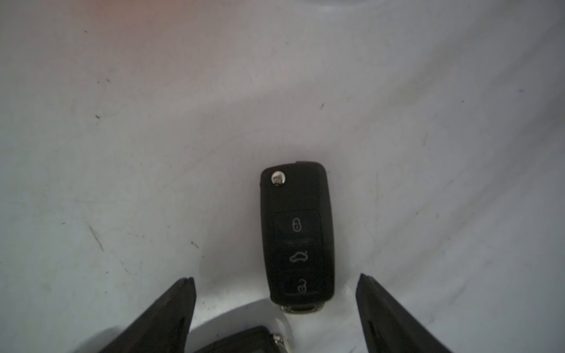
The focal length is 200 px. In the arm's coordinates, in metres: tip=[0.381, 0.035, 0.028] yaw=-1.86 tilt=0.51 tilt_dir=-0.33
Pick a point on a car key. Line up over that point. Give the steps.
Car key: pixel (296, 235)
Going straight down, the gripper lands at: (276, 289)
Offset right in the picture: about 0.008 m
Offset up in the picture: about 0.024 m
Picture right, in the arm's axes = (cos(yaw), sin(yaw)) = (cos(-1.86), sin(-1.86)) = (-0.285, -0.958)
Picture up, in the arm's axes = (-sin(yaw), cos(yaw)) = (0.958, -0.285)
Move = offset right * picture right + offset up * picture up = 0.008 * (-0.285, -0.958) + 0.024 * (0.958, -0.285) = (0.021, -0.015) m
New position = tip + move = (0.381, 0.035) + (0.021, -0.015) = (0.402, 0.020) m
Distance to move = sqrt(0.021^2 + (-0.015)^2) = 0.026 m
Lined up to begin with (within 0.02 m)? 0.026 >= 0.02, so no
